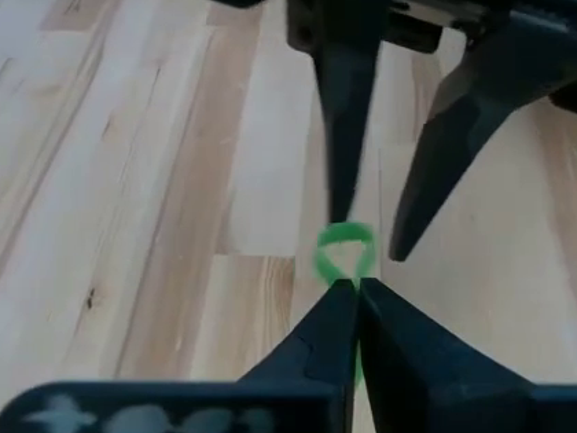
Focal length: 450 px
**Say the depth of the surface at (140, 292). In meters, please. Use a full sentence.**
The camera is separated from the surface at (140, 292) by 0.231 meters.

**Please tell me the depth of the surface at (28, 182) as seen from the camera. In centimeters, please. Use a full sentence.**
The z-distance from the camera to the surface at (28, 182) is 27.7 centimeters.

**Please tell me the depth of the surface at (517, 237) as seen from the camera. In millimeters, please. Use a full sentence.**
In camera coordinates, the surface at (517, 237) has a depth of 227 millimeters.

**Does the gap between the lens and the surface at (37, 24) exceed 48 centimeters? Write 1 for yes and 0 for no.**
0

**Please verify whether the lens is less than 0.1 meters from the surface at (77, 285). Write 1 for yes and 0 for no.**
0

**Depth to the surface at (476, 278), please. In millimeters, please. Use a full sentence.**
From where the picture was taken, the surface at (476, 278) is about 217 millimeters away.

